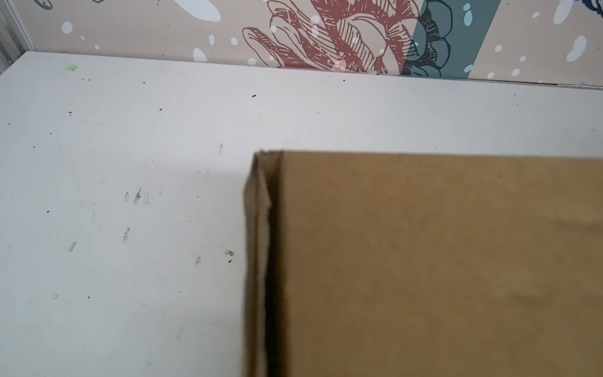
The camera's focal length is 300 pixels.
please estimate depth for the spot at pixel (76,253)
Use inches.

8.2 inches.

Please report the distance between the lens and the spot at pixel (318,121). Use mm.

338 millimeters.

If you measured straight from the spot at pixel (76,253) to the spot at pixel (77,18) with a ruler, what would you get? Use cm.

34.8 centimeters.

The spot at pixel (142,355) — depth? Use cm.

17.1 centimeters.

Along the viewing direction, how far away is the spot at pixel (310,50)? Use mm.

433 millimeters.

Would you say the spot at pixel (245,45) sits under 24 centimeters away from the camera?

No.

